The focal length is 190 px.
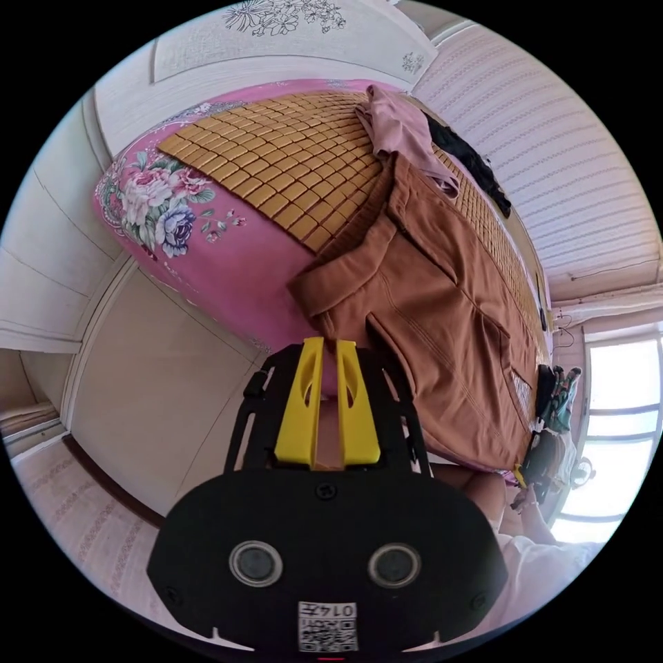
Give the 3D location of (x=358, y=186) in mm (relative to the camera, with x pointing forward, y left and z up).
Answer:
(299, -44, 283)

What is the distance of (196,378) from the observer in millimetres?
628

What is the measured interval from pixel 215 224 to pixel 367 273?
215 mm

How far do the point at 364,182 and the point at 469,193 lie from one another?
638 millimetres

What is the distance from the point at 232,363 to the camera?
2.293 ft

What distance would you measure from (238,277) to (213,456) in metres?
0.766

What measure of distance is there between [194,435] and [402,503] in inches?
33.71

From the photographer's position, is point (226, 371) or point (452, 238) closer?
point (452, 238)

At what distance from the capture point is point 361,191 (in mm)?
300

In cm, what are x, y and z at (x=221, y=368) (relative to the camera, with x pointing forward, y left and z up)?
(67.7, 44.1, -11.8)

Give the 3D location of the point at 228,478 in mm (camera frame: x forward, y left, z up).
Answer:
(46, 33, -44)

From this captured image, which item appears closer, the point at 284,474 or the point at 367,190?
the point at 284,474

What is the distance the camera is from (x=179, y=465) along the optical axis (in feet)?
1.753

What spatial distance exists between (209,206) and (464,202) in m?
0.760

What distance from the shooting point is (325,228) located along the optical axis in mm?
262

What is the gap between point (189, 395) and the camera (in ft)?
1.986

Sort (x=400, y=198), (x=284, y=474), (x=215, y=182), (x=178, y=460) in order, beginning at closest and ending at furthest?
1. (x=284, y=474)
2. (x=215, y=182)
3. (x=400, y=198)
4. (x=178, y=460)

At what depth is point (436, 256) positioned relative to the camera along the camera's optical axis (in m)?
0.314

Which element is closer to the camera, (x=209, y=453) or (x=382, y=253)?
(x=382, y=253)

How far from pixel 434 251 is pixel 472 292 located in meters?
0.128

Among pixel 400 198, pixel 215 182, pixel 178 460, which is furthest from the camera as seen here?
pixel 178 460

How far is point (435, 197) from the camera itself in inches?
14.63

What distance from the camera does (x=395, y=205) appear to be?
28.5cm
